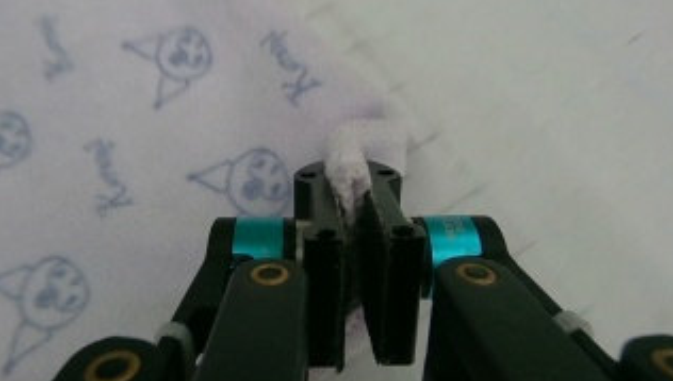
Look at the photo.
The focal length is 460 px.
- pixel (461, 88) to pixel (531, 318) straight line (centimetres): 9
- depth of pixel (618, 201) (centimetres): 13
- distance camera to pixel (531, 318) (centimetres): 6
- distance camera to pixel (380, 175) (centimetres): 11
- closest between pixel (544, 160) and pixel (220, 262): pixel (220, 262)
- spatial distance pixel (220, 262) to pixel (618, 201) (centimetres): 11
